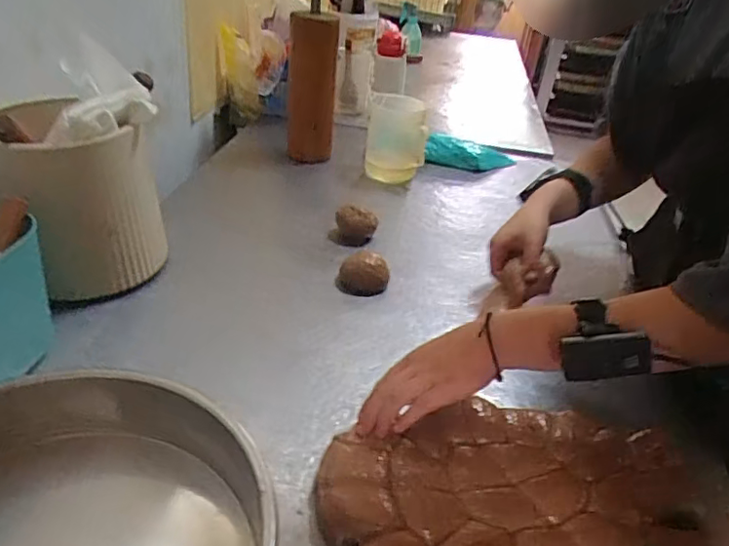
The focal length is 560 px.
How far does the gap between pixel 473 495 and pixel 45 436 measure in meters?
0.388

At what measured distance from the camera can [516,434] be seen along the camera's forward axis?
55.8 centimetres

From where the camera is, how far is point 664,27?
0.655 m

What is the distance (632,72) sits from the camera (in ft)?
2.236

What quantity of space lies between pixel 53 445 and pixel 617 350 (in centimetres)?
50.5

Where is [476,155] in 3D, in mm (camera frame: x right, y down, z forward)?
(230, -242, 1155)

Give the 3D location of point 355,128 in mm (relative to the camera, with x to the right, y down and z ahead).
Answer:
(-21, -331, 1283)

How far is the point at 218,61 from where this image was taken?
1212 millimetres

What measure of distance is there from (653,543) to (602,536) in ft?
0.143

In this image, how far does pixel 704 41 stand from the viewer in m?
0.597

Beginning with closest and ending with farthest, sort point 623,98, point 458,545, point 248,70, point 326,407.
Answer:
1. point 458,545
2. point 326,407
3. point 623,98
4. point 248,70

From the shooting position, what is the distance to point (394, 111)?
1032 mm

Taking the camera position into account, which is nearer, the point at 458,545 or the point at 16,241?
the point at 458,545

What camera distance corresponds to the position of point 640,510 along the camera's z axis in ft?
1.653

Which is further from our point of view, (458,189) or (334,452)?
(458,189)

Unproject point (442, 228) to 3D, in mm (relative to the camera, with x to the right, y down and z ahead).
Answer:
(131, -74, 934)

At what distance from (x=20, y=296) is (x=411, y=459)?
416mm

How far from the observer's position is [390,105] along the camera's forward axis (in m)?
1.026

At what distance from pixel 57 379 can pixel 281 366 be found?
22.4 centimetres

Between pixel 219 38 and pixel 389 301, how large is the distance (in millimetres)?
779

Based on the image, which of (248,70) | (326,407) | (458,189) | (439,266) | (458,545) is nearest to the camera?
(458,545)

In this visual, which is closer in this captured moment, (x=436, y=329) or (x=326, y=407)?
(x=326, y=407)

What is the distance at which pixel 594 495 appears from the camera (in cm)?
50.9
